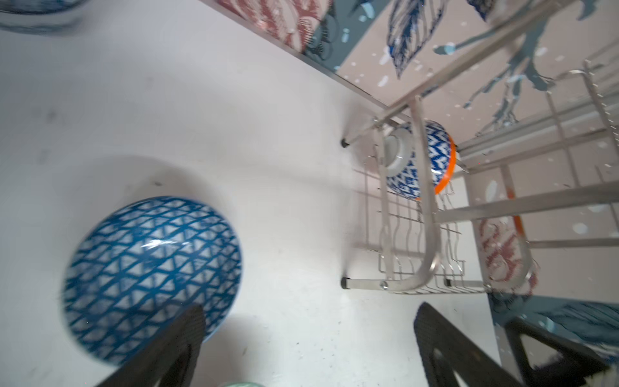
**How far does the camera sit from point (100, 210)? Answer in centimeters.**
20.0 cm.

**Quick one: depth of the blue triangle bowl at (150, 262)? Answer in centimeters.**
20.1 cm.

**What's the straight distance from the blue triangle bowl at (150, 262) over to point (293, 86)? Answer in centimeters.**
30.8 cm.

